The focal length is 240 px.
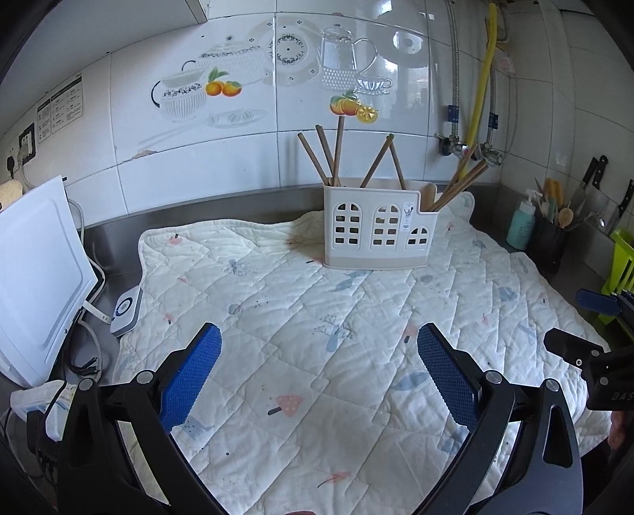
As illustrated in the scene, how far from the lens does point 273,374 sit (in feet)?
0.79

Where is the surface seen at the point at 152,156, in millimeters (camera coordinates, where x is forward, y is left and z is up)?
(348, 310, 186)

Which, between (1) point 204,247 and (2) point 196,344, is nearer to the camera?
(2) point 196,344

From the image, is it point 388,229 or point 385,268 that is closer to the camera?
point 388,229

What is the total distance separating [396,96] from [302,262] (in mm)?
388

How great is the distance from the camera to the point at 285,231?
44.5 cm

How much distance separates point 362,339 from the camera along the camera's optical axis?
0.28 m

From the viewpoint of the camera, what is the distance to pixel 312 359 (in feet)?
0.85

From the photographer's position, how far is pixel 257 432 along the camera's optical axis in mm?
182

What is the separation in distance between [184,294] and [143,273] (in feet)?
0.48

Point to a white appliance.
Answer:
(36,277)

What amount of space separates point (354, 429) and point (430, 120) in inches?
22.72

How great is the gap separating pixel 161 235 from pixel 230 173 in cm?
17.9

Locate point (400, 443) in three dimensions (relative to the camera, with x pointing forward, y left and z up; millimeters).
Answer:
(170, -77, -176)

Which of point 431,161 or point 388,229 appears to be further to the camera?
point 431,161

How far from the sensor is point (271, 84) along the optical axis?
1.136ft

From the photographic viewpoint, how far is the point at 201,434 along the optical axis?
0.558 ft

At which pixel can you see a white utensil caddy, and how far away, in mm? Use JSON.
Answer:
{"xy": [379, 228], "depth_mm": 374}

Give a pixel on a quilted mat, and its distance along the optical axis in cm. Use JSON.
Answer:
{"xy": [317, 329], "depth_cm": 30.0}

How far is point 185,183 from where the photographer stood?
1.302ft
